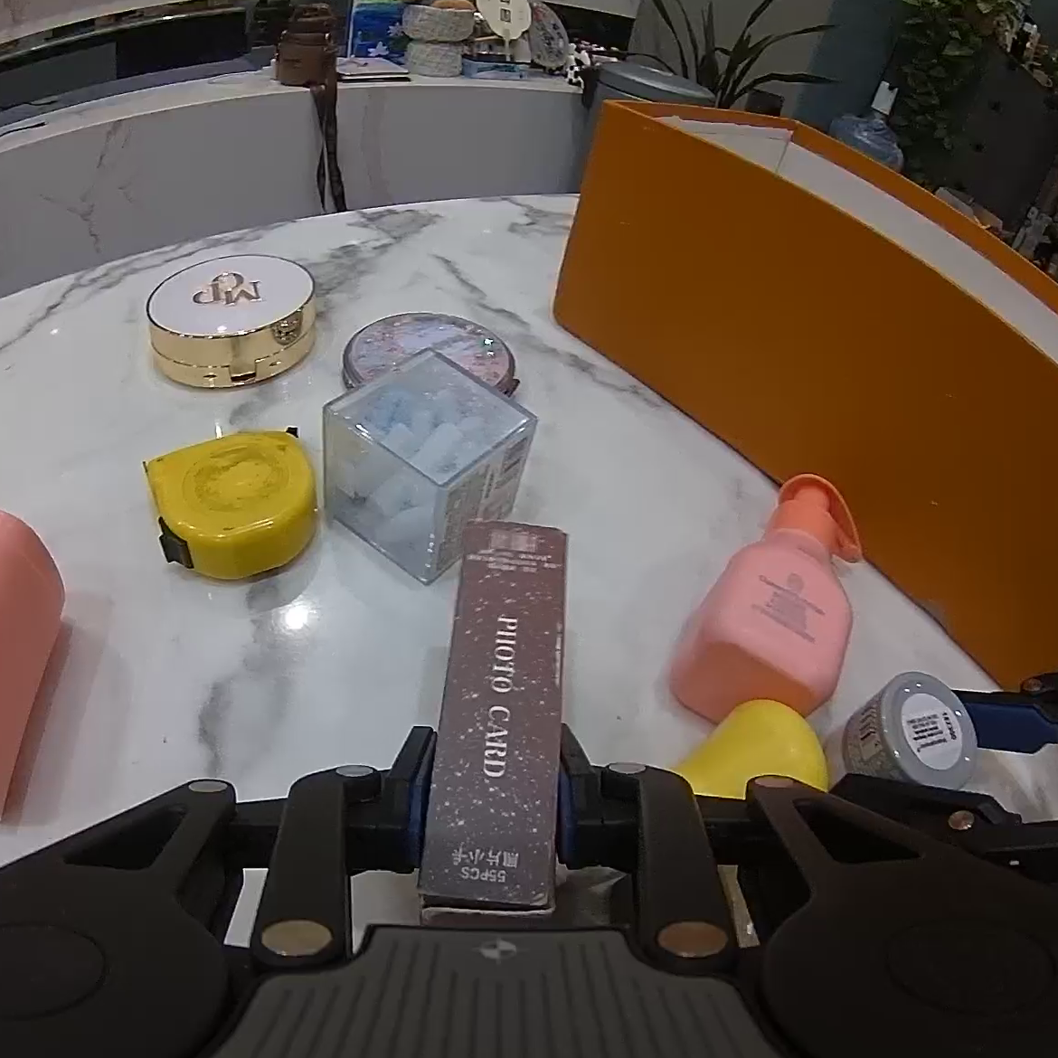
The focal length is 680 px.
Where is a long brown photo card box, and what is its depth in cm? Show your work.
Pixel: (508, 684)
Endpoints: (440, 716), (561, 721)
Apparent span = sqrt((561 - 440)^2 + (721 - 716)^2) = 121 px
Real span: about 2.2 cm
Depth = focal length * real span / apparent span = 680 * 2.2 / 121 = 12.4 cm
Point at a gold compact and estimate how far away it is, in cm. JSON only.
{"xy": [232, 317], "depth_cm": 24.3}
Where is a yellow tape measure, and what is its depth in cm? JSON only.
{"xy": [237, 503], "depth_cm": 19.4}
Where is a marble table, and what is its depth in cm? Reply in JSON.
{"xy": [42, 412], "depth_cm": 23.5}
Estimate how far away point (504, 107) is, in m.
1.144
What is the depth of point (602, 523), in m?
0.241
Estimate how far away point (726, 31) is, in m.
1.302
